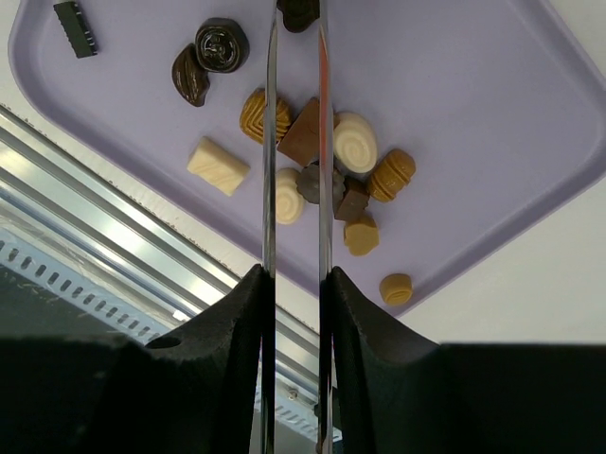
Query: What depth would a depth sensor at the camera report for the point at (x=287, y=373)? No need to be exact.
Result: 36 centimetres
Query: Please give distance of the point at (x=58, y=307) from the point at (x=384, y=99). No need to be exact.
Result: 32 centimetres
Query: Need depth of the point at (x=384, y=99) from the camera. No need to be exact.
Result: 21 centimetres
Query: What's the camera depth reading for the point at (x=274, y=32)? No need to be exact.
Result: 19 centimetres
Query: what depth is the point at (x=58, y=307) at
No need to be exact.
Result: 32 centimetres
Query: Answer this for the image: the point at (x=294, y=359) closer to the camera than the point at (x=265, y=30)?
Result: nope
Query: Between the point at (x=274, y=32) and the point at (x=287, y=373), what's the distance? No need to be exact.
Result: 30 centimetres
Query: What's the distance from my viewpoint to the point at (x=280, y=311)? No need to be exact.
Result: 32 centimetres
